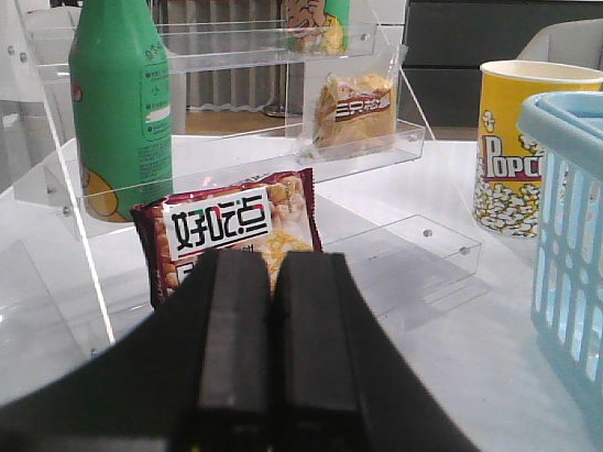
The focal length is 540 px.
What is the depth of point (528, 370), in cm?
39.6
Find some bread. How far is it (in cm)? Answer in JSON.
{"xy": [355, 109], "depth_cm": 48.1}
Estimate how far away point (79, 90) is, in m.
0.36
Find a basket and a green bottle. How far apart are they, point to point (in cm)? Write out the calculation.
Basket: pixel (582, 204), depth ≈ 33.6 cm
Green bottle: pixel (120, 81), depth ≈ 35.0 cm
Offset across the image ≈ 30.0 cm
Depth offset = 35.0 − 33.6 = 1.4 cm
Distance = √(offset across the image² + depth offset²) = √(30.0² + 1.4²) = 30.0 cm
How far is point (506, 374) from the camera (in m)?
0.39
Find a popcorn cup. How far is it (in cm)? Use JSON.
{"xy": [522, 147], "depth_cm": 55.6}
